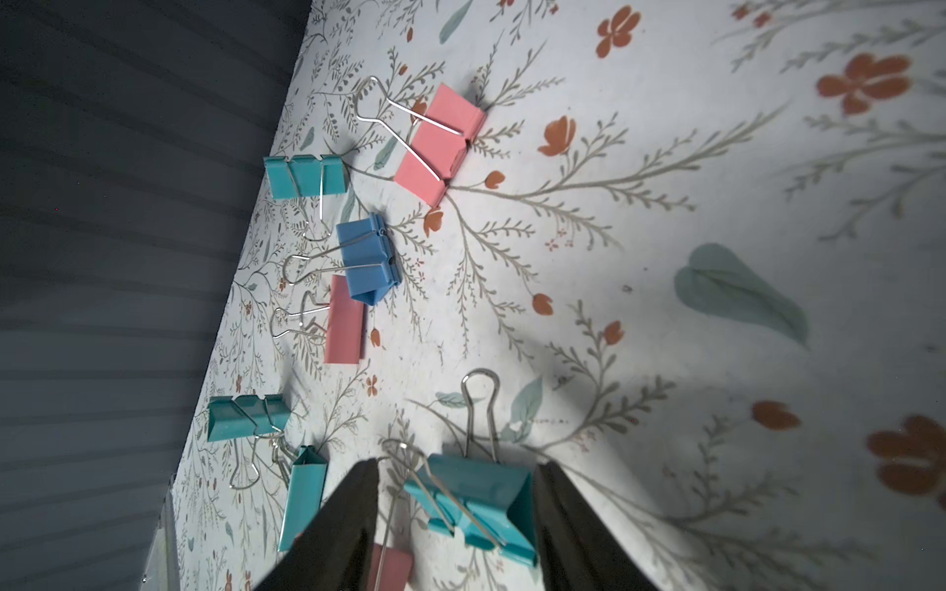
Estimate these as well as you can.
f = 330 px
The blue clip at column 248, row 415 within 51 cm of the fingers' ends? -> yep
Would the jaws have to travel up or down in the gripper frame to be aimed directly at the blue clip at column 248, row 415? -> down
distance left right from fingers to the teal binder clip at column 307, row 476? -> left by 0.095 m
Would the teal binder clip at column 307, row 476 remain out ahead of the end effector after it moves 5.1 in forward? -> nope
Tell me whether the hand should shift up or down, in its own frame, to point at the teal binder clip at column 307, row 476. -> down
